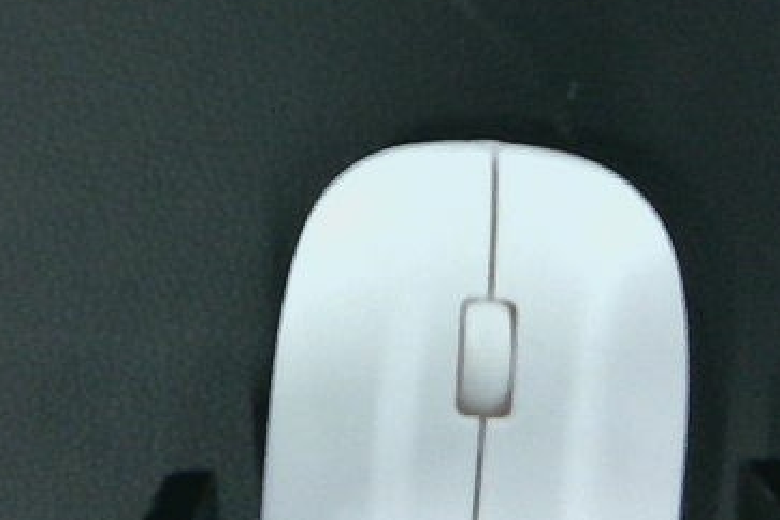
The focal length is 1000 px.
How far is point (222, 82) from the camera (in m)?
0.15
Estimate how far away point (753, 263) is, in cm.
15.6
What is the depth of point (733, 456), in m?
0.16
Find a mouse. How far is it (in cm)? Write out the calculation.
Pixel: (478, 409)
Endpoints: (272, 392), (686, 412)
Size in the image = √((686 - 272)² + (412 - 392)²) = 414 px
Physical size ≈ 5.8 cm
Depth = focal length × physical size / size in the image = 1000 × 5.8 / 414 = 14.0 cm
